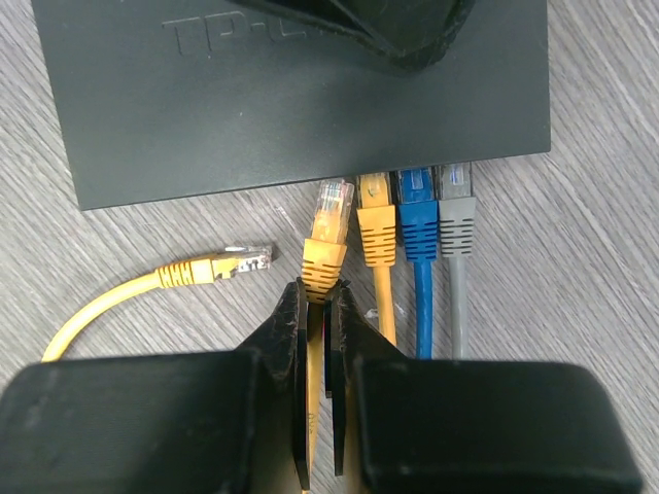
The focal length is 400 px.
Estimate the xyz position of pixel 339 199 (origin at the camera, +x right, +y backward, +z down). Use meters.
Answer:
(0.003, -0.132, -0.015)

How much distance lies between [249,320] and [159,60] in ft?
0.331

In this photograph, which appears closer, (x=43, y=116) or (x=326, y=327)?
(x=326, y=327)

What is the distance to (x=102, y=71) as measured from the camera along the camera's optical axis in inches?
4.99

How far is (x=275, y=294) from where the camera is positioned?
0.543 ft

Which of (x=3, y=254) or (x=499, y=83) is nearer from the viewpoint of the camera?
(x=499, y=83)

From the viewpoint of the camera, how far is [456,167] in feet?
0.458

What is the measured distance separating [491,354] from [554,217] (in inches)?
2.41

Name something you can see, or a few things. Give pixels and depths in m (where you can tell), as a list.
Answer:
- seated cables (417, 227)
- plug (330, 216): 0.133 m

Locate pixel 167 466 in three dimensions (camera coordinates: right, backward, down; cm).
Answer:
(-1.2, -3.0, 1.7)

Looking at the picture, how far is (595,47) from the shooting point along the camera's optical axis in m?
0.145

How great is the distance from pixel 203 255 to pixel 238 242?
16 mm

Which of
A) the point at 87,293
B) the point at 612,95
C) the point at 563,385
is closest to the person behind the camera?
the point at 563,385

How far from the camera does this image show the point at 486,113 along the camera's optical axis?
4.99 inches

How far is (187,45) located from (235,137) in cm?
3.1

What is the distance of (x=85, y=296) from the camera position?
168mm

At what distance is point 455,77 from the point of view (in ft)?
0.410

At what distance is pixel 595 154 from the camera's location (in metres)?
0.152
